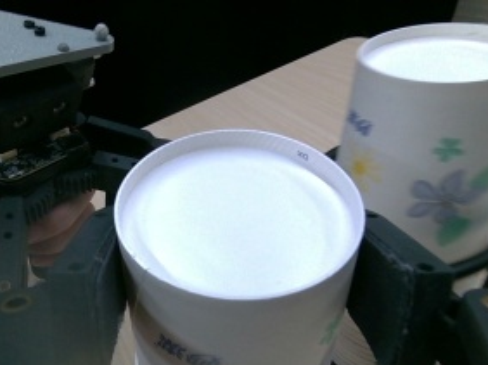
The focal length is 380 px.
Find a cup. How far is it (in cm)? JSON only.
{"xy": [241, 211], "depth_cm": 8.5}
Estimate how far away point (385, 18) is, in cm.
116.6
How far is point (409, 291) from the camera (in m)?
0.07
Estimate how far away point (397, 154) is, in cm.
12.9
